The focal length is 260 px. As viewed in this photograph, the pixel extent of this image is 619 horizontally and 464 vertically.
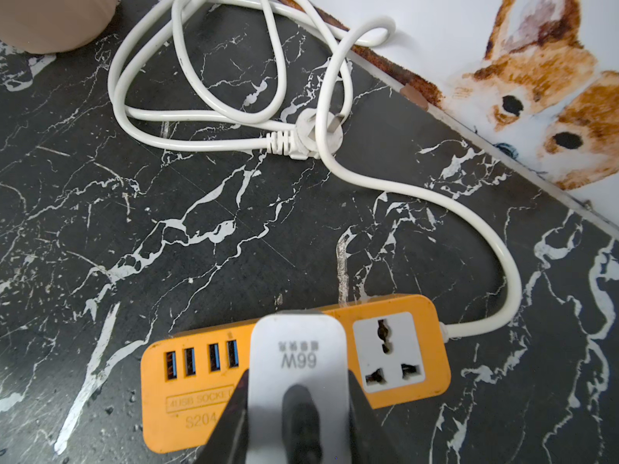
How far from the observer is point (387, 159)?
0.210 m

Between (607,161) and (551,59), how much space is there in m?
0.087

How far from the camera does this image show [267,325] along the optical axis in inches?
2.91

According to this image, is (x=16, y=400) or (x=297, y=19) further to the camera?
(x=297, y=19)

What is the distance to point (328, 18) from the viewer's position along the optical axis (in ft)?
0.820

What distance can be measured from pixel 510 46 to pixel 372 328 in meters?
0.213

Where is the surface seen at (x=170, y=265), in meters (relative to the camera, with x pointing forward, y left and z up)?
(0.176, 0.096, -0.021)

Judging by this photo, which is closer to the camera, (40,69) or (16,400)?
(16,400)

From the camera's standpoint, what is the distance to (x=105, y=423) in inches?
5.82

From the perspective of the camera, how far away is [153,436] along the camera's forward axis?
0.404 ft

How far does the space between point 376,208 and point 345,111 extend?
0.256 ft

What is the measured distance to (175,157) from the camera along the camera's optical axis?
199 millimetres

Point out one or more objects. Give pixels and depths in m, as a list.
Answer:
- white charger block (296, 353): 0.072 m
- tabletop (61, 201): 0.183 m
- orange power strip (181, 402): 0.128 m

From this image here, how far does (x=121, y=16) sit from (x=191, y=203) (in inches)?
7.66

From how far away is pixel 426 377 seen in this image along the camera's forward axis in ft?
0.452

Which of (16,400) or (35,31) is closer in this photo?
(16,400)

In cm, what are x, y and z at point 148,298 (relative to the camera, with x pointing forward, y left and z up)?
(16.9, 10.7, -4.1)

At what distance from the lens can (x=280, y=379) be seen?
0.070 m
